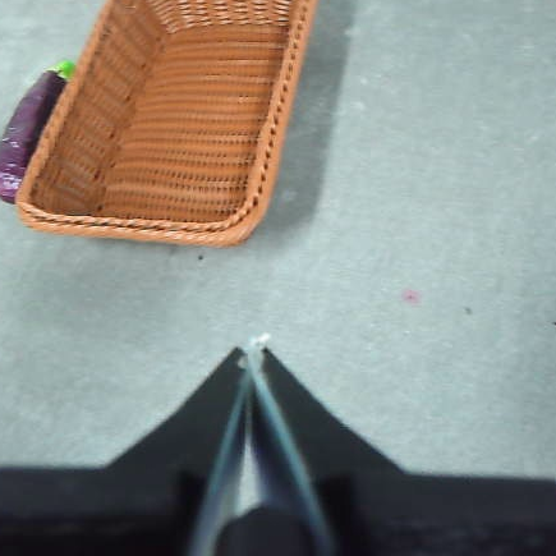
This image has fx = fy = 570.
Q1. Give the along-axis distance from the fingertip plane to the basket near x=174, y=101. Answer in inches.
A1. 16.3

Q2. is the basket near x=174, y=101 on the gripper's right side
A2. nope

